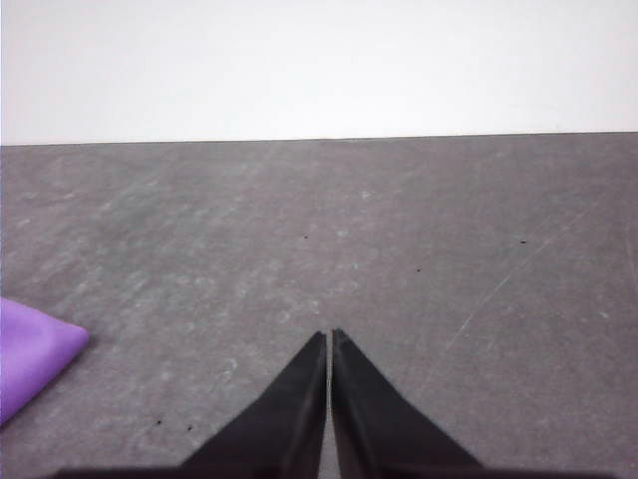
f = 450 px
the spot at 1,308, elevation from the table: 44 mm
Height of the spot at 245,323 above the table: 0 mm
